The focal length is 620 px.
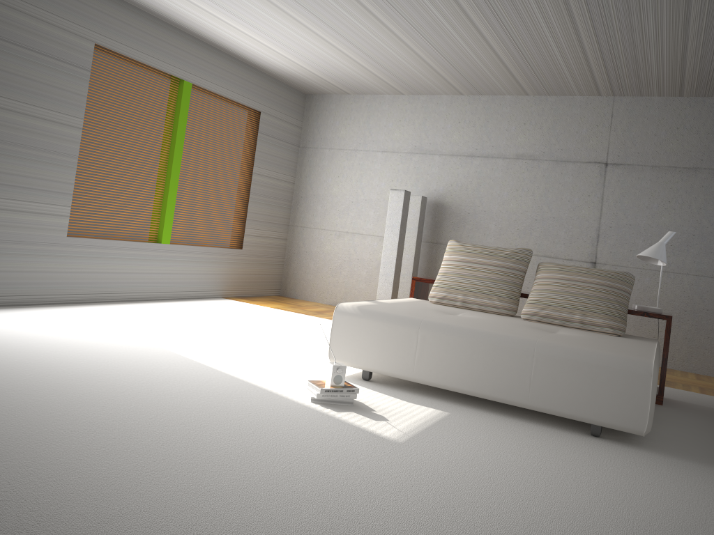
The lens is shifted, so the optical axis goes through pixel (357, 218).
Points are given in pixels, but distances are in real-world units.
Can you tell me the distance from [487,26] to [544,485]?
4.25 meters

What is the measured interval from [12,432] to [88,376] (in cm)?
101

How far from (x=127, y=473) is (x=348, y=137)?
7178 mm

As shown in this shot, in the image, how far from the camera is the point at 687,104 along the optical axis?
7.17 metres

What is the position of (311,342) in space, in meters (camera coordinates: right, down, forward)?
(-0.42, 1.15, 5.72)

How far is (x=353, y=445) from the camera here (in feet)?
9.87

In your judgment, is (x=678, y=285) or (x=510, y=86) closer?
(x=678, y=285)

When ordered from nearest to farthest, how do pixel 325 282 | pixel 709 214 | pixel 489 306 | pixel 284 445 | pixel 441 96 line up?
pixel 284 445 → pixel 489 306 → pixel 709 214 → pixel 441 96 → pixel 325 282

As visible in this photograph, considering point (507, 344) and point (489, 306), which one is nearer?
point (507, 344)

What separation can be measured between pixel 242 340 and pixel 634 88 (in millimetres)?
5224

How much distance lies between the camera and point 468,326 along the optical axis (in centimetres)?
414

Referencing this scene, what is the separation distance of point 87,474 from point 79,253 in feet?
14.1

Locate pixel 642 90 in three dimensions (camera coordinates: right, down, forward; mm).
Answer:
(3321, -1482, 7169)

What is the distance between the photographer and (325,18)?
20.1 feet

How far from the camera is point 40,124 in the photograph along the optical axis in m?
5.67

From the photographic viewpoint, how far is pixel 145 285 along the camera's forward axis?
276 inches

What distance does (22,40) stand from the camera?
5.44m

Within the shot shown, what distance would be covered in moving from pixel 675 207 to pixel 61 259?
6.68 m

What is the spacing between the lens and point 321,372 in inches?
178

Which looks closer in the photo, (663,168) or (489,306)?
(489,306)

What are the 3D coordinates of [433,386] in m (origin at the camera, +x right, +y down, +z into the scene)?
(0.56, 1.24, 4.52)

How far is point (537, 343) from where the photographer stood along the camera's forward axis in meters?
3.87

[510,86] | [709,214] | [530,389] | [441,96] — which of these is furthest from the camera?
[441,96]
